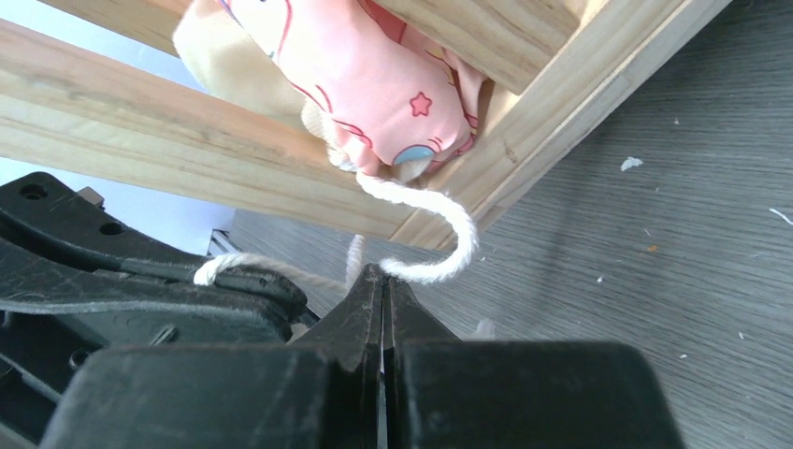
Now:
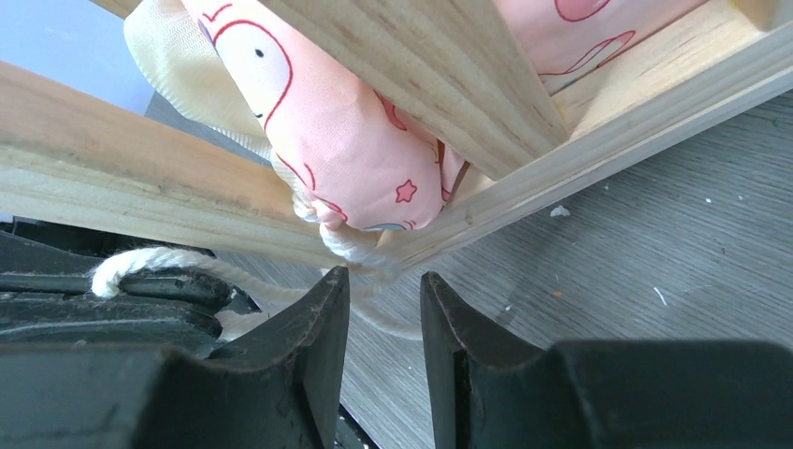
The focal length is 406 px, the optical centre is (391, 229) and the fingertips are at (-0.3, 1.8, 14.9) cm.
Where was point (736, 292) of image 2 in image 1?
out of view
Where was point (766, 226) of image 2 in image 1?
out of view
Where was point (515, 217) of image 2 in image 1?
[562, 149]
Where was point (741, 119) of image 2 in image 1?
out of view
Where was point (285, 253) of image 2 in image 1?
[336, 218]
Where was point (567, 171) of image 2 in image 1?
[597, 72]
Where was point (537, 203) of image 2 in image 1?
[580, 124]
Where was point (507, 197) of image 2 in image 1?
[542, 118]
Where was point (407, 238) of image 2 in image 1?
[454, 186]
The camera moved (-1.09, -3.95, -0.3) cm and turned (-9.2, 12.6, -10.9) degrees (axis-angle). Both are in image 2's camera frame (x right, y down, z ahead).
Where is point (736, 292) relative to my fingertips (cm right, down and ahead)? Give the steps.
In image 1: out of view, so can't triangulate
Estimated depth: about 17.9 cm
Right of the camera: about 15.4 cm
Down from the camera: about 2.8 cm
From the fingertips = (right, down, depth) - fingertips = (15.4, 2.8, 17.9) - (-0.3, 1.8, 14.9) = (15.7, 1.0, 3.0) cm
Is that point where the fingertips would close? no
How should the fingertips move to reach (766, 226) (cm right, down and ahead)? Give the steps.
In image 1: out of view, so can't triangulate
Estimated depth: about 17.7 cm
Right of the camera: about 16.6 cm
Down from the camera: about -0.1 cm
From the fingertips = (right, down, depth) - fingertips = (16.6, -0.1, 17.7) - (-0.3, 1.8, 14.9) = (16.9, -1.9, 2.8) cm
Is that point where the fingertips would close? no
